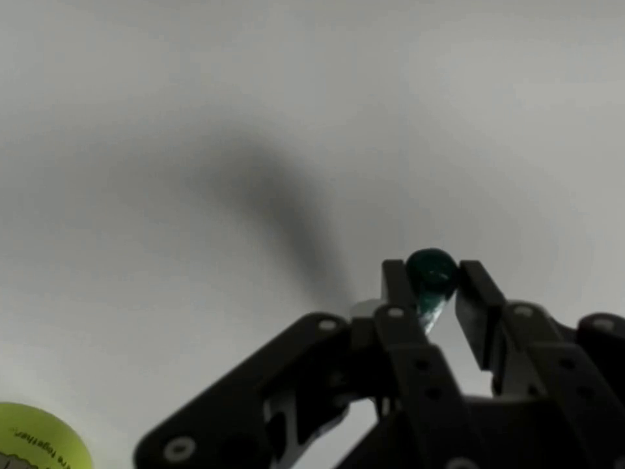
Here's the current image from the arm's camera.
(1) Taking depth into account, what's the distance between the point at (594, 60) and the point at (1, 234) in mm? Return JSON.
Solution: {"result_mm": 277}
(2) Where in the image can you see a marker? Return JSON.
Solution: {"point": [431, 270]}
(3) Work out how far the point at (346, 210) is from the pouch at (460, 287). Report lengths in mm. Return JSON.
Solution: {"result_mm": null}
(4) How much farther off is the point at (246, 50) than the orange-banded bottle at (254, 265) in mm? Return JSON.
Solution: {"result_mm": null}
